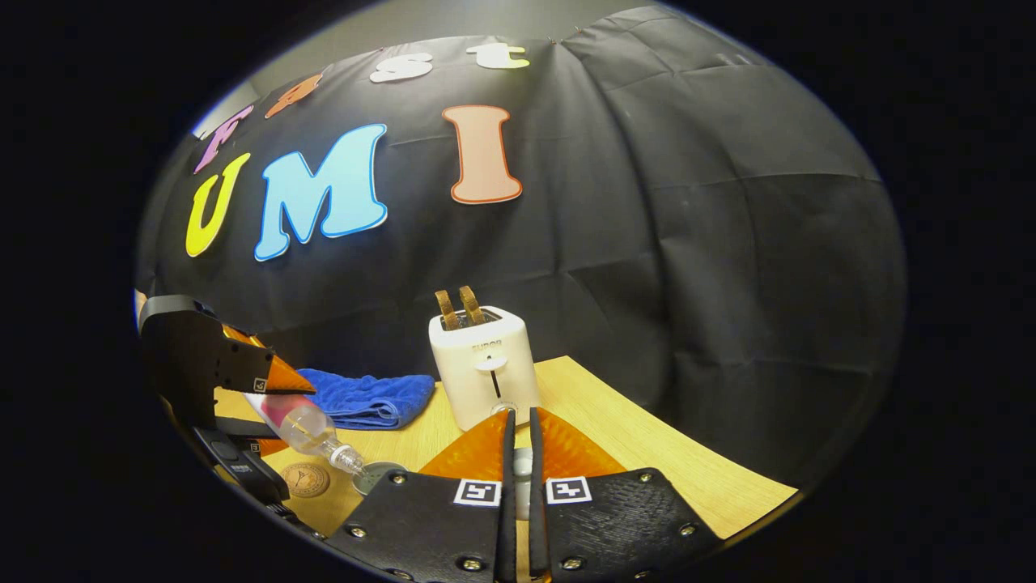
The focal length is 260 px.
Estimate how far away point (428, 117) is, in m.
0.443
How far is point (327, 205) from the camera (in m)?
0.380
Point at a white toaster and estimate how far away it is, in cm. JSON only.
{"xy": [483, 353], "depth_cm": 28.7}
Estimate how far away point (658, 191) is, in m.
0.426
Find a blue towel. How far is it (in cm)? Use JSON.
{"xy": [368, 403], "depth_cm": 33.3}
